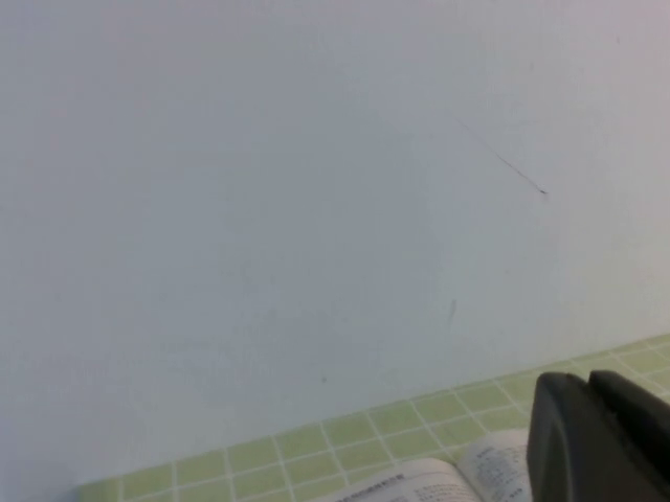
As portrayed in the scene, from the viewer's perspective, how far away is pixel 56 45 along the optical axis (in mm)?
481

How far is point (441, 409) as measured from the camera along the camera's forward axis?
0.664 meters

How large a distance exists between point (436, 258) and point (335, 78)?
20.9cm

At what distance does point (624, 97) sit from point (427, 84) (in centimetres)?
22.1

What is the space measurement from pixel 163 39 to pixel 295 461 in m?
0.394

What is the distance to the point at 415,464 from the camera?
54.8 centimetres

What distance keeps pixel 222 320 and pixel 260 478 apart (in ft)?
0.491

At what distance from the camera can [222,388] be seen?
2.025ft

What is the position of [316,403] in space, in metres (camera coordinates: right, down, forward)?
(-0.015, 0.149, 0.656)

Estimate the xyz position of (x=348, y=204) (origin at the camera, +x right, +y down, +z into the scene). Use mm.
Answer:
(16, -52, 596)

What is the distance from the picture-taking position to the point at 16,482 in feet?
1.911

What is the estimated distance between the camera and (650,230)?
2.350ft

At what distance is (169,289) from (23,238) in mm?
124

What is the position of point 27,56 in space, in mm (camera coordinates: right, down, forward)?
(-227, -152, 477)

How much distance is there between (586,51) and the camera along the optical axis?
62.2 cm

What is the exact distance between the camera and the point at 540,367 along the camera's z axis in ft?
2.391

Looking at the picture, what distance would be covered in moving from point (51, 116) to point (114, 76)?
5.7cm

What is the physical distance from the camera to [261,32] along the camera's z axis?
0.526 metres
